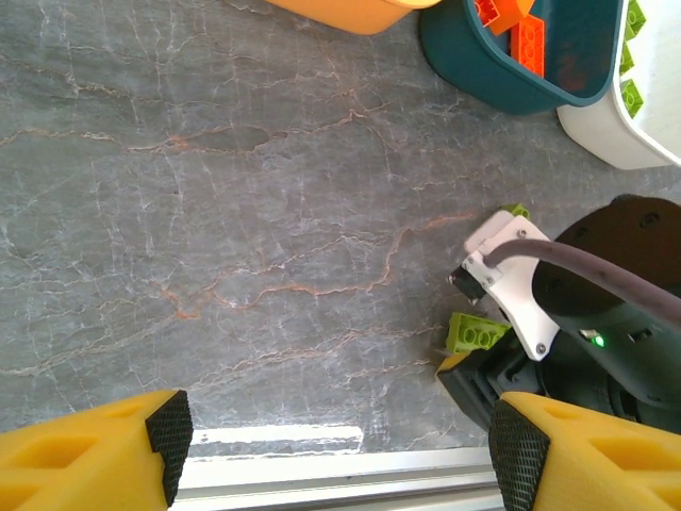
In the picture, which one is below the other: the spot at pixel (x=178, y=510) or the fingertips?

The spot at pixel (x=178, y=510).

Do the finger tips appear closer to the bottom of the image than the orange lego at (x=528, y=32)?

Yes.

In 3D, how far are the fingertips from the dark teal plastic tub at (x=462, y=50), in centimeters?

28.7 centimeters.

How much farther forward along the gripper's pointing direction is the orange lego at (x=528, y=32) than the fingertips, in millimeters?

355 millimeters.

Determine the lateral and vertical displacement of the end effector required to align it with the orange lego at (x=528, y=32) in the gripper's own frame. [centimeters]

Right 16.6 centimeters, up 9.1 centimeters.

